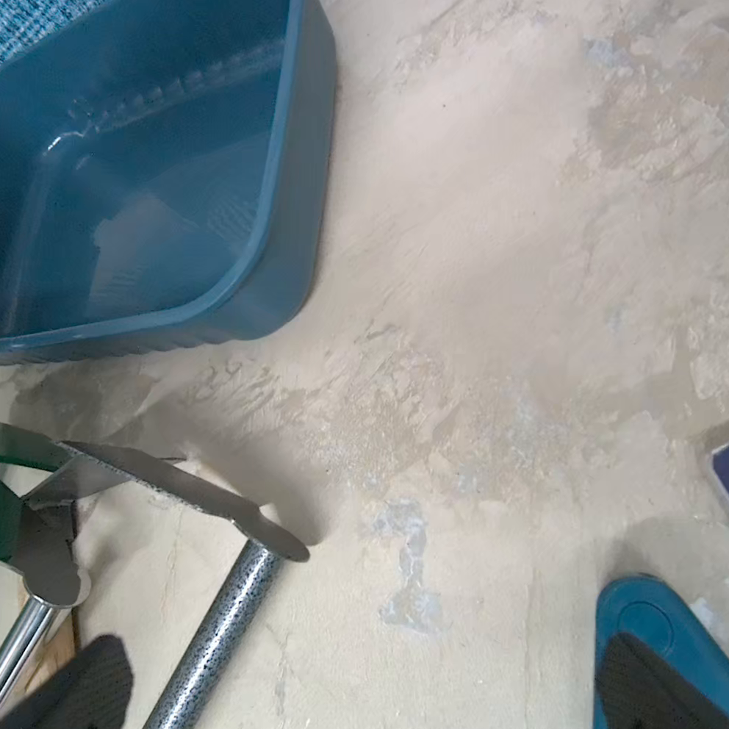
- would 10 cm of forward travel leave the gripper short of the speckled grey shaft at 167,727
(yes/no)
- no
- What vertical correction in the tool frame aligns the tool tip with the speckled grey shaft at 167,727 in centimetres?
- 16.0 cm down
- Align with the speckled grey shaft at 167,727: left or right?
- left
